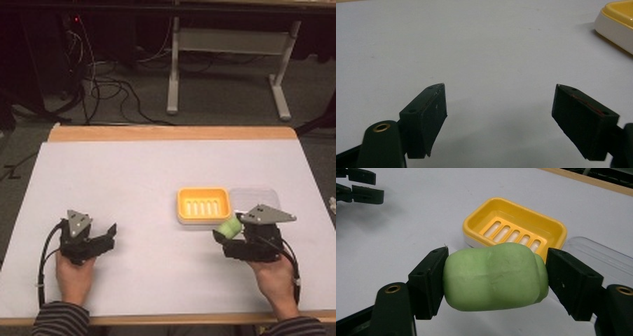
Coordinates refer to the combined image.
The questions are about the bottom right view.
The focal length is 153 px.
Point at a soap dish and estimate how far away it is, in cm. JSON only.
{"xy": [515, 224], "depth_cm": 24.8}
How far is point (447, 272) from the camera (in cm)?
8.1
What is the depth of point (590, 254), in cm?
22.3
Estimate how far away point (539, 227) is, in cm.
23.1
